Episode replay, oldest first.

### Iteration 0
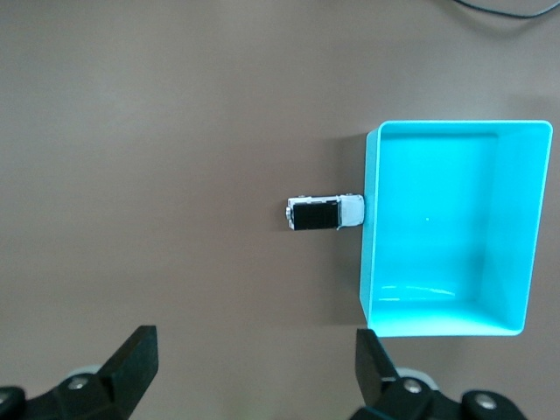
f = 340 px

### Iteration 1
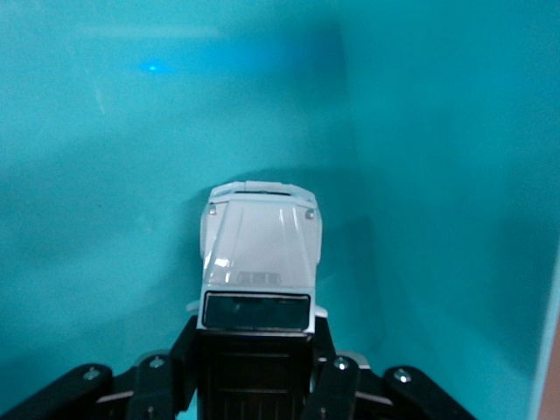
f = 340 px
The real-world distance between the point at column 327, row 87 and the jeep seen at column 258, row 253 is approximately 87 millimeters.

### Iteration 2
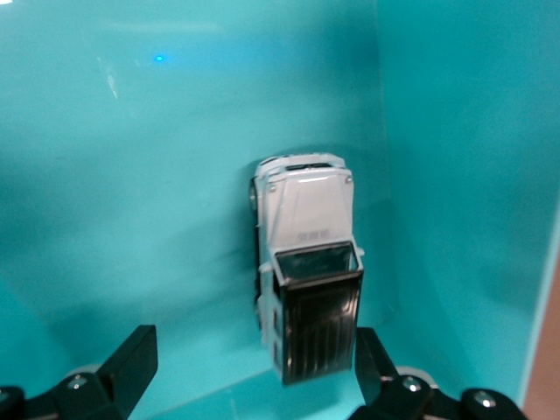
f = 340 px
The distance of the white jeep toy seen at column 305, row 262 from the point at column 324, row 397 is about 129 millimeters.
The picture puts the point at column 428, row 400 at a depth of 98 millimeters.
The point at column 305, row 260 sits 164 millimeters from the camera.
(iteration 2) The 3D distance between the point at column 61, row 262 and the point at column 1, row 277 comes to 28 millimeters.
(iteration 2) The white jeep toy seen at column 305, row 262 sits 163 millimeters from the camera.
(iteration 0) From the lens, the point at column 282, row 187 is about 573 millimeters away.
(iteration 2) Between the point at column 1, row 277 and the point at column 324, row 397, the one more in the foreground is the point at column 1, row 277.
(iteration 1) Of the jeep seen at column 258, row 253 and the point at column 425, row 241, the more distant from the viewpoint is the point at column 425, row 241.
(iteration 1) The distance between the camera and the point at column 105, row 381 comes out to 107 millimeters.
